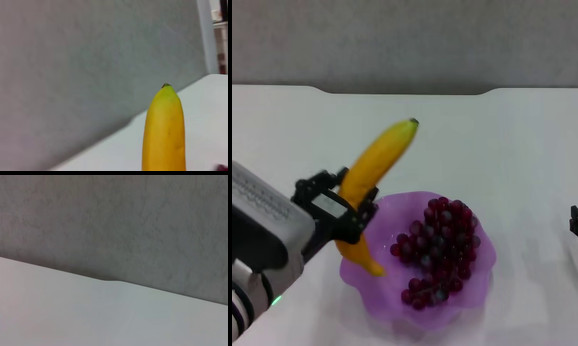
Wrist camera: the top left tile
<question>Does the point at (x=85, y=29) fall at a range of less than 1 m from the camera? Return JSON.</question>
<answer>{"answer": true}</answer>
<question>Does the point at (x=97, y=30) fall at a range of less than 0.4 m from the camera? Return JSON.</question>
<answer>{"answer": false}</answer>
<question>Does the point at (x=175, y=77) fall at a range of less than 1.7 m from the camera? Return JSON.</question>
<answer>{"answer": true}</answer>
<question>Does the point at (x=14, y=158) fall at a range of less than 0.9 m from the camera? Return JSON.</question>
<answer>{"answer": true}</answer>
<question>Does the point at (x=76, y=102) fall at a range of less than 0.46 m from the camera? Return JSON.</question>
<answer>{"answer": false}</answer>
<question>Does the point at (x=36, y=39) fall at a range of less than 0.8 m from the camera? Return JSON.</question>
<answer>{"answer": true}</answer>
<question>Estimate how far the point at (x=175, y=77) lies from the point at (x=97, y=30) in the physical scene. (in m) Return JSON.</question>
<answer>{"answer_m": 0.369}</answer>
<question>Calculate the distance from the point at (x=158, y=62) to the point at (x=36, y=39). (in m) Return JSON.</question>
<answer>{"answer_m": 0.414}</answer>
